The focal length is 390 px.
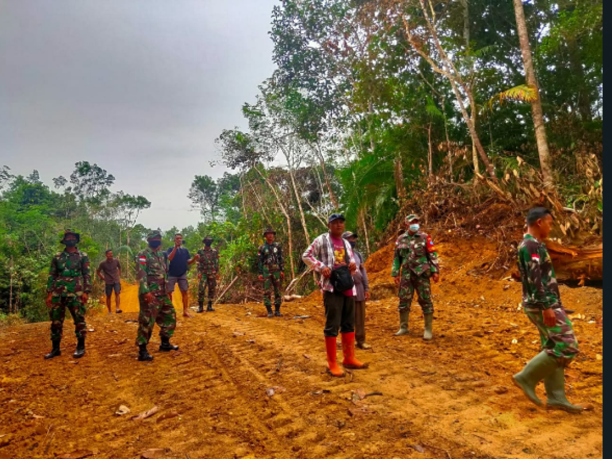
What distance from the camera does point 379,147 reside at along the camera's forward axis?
14.3 m

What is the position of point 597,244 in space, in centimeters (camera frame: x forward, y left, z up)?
(814, -599, -30)

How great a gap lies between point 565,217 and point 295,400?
7.72m

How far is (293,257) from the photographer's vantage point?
20.3 m

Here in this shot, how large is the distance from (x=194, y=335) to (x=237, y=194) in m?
16.0

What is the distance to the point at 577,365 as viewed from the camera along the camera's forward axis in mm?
4790

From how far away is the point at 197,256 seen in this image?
872 cm

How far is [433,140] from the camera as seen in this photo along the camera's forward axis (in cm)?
1442

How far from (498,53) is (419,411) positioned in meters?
16.4

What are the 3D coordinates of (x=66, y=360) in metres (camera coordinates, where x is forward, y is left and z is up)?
(6.33, 3.87, -2.12)

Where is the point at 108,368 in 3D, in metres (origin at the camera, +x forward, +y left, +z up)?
(5.82, 2.93, -2.06)

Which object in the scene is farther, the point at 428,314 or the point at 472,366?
the point at 428,314

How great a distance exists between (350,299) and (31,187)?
132 feet

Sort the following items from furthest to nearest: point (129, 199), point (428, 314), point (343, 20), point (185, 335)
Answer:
point (129, 199) > point (343, 20) > point (185, 335) > point (428, 314)

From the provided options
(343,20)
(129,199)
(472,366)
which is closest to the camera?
(472,366)

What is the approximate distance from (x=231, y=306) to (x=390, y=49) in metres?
11.1

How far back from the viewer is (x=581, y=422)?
134 inches

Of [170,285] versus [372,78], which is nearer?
[170,285]

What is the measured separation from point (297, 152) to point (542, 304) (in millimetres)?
17800

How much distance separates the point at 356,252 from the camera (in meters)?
6.29

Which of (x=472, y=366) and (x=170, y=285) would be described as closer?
(x=472, y=366)

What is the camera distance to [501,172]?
506 inches

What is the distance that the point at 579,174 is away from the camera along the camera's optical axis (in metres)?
10.3
